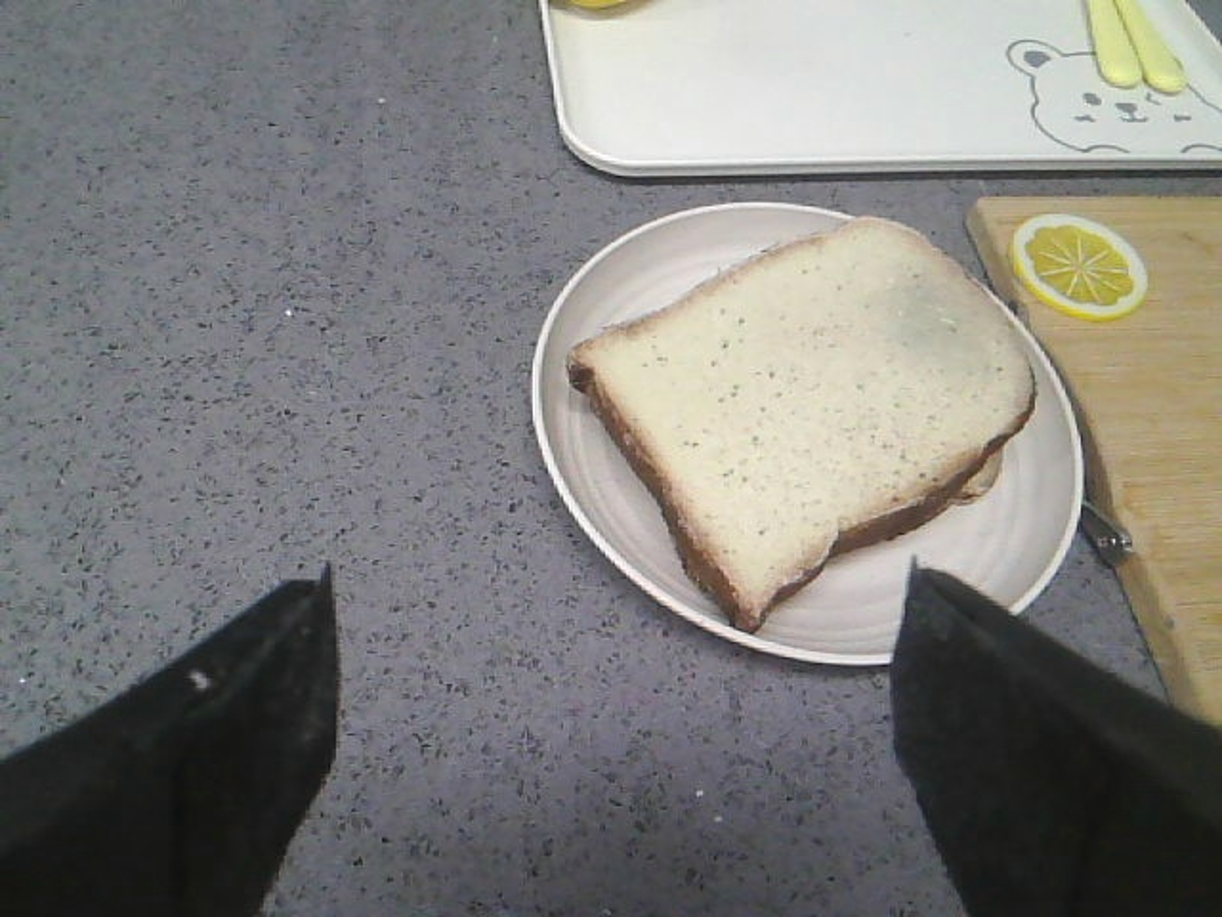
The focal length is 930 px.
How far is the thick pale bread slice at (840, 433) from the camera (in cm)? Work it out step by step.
Actual span ≈ 10.9 cm
Edges: (737, 265), (901, 532)
Apparent span = √((901 − 737)² + (532 − 265)²) = 313 px
Depth = focal length × actual span ÷ apparent span = 930 × 10.9 ÷ 313 = 32.4 cm
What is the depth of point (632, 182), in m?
0.43
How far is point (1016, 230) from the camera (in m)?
0.42
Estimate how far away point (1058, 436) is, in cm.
35.0
